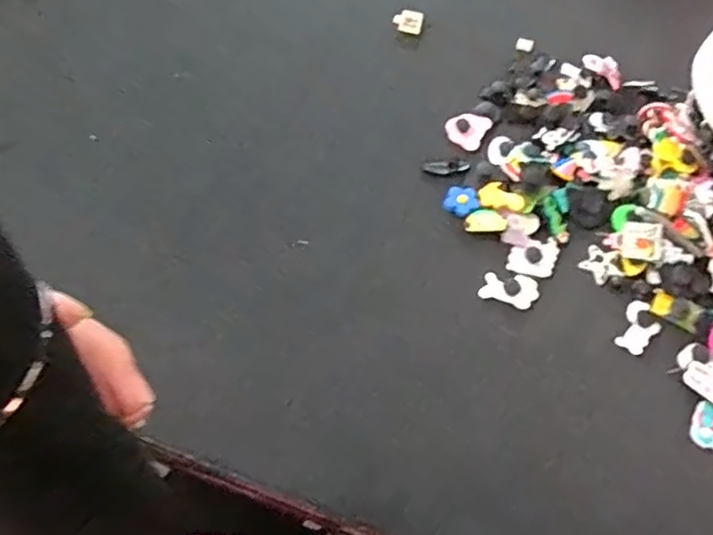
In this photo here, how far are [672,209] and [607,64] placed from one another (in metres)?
0.158

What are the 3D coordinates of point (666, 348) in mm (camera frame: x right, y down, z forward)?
(188, 49, 364)

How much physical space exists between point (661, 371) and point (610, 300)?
2.00 inches

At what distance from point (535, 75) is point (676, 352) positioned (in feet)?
0.794

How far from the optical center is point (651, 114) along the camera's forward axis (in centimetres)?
43.2

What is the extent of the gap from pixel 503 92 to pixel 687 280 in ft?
0.654

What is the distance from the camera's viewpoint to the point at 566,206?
1.351ft

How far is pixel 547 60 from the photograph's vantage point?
1.585 feet

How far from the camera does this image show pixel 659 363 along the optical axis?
1.185 feet

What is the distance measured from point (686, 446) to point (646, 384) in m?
0.041

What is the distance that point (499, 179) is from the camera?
0.428 m

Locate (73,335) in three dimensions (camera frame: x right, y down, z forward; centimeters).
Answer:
(-8.3, 1.9, 20.7)

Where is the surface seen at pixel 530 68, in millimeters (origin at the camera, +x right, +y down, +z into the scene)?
(143, -163, 483)

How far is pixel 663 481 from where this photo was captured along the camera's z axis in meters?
0.361

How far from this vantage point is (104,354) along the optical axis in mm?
213

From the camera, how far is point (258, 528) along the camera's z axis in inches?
23.04

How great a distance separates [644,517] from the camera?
0.365 m
